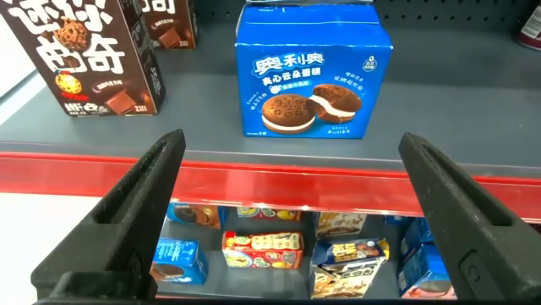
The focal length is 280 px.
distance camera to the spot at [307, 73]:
8.3 in
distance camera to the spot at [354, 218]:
22.9 in
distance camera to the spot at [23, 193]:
10.1 in
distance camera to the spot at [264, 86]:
8.6 in
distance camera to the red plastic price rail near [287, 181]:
9.4 in
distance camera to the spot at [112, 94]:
10.1 in
